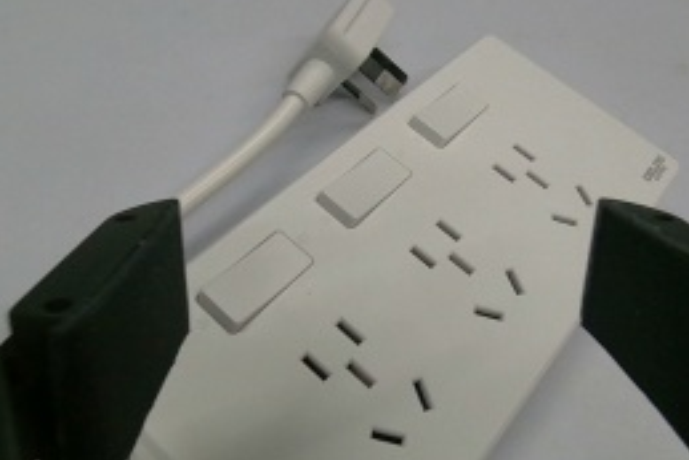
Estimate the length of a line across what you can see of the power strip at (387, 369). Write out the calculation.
Physical size ≈ 8.6 cm
Endpoints: (210, 249), (494, 442)
Size in pixels = √((494 - 210)² + (442 - 249)²) = 343 px
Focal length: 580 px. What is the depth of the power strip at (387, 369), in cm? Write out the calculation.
Depth = focal length × physical size / size in pixels = 580 × 8.6 / 343 = 14.5 cm
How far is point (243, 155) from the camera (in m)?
0.177
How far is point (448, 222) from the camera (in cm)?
17.0
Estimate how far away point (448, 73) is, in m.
0.205
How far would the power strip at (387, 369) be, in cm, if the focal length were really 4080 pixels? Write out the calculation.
Depth = focal length × physical size / size in pixels = 4080 × 8.6 / 343 = 102.3 cm
